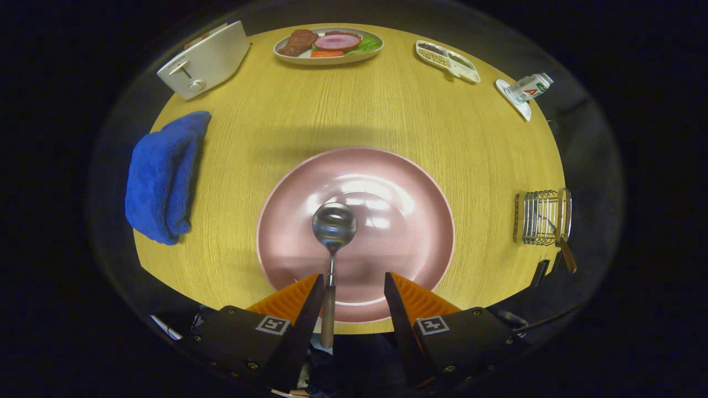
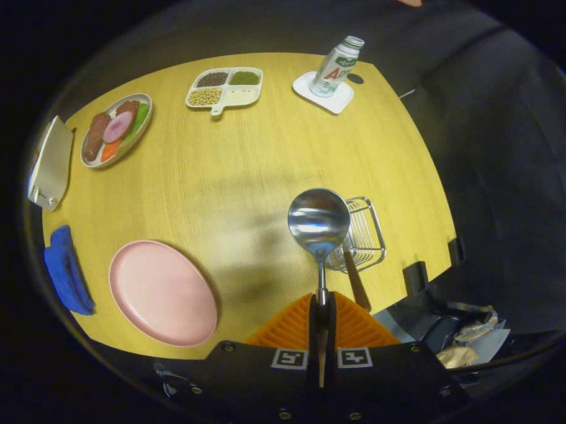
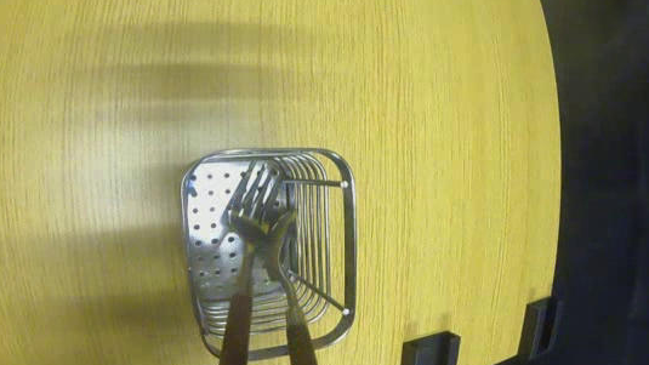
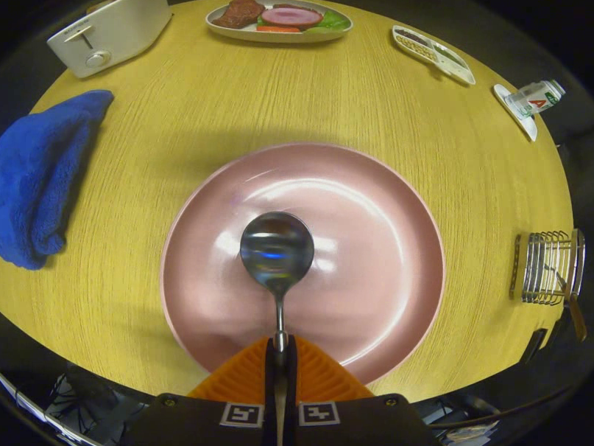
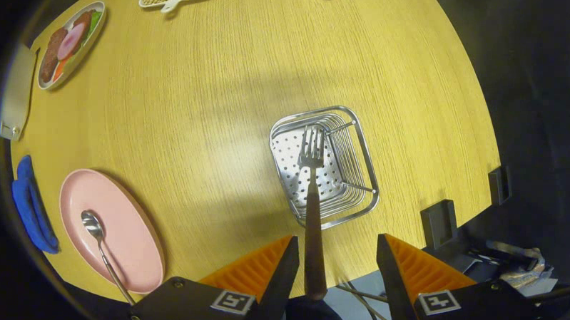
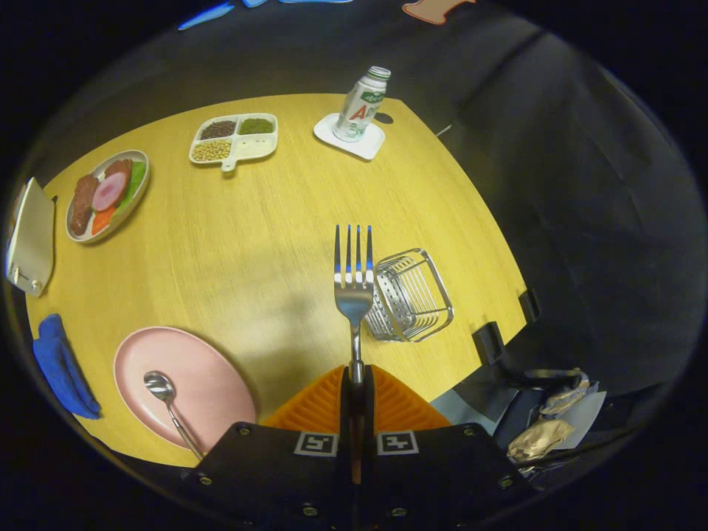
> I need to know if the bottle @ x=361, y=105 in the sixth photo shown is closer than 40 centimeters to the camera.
yes
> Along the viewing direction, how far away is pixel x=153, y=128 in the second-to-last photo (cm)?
26.9 centimeters
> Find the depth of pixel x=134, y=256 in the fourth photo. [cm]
15.8 centimeters
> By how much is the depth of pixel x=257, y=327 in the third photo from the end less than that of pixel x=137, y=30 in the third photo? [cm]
8.2 centimeters
